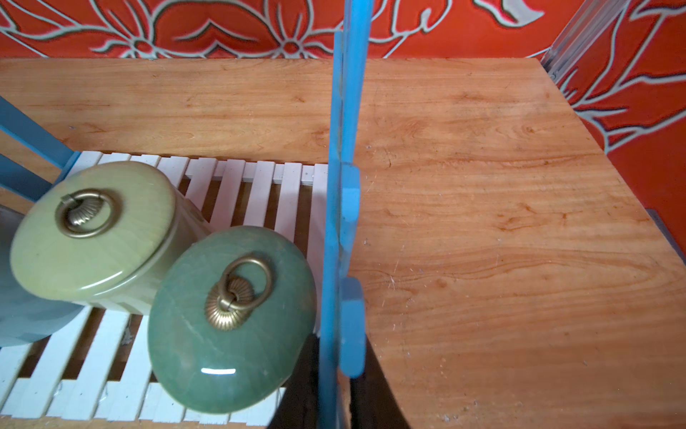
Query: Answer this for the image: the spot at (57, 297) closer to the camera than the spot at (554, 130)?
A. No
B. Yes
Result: B
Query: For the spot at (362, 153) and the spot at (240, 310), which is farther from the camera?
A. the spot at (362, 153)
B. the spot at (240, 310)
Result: A
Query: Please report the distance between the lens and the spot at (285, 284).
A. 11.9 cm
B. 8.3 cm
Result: A
